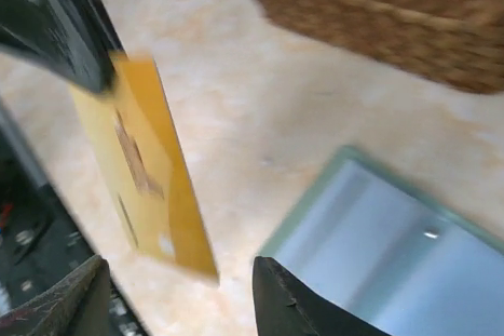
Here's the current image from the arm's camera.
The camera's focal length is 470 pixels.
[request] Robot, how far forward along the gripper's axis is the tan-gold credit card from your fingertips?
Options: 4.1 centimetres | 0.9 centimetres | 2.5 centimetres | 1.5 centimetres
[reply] 4.1 centimetres
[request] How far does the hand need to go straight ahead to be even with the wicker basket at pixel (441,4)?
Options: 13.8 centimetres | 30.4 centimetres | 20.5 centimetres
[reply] 20.5 centimetres
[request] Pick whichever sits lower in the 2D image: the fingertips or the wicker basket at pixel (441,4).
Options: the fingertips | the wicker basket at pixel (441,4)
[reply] the fingertips
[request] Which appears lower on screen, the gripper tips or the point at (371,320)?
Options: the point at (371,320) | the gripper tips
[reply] the point at (371,320)
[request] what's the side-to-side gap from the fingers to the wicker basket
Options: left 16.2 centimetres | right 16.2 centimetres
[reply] right 16.2 centimetres
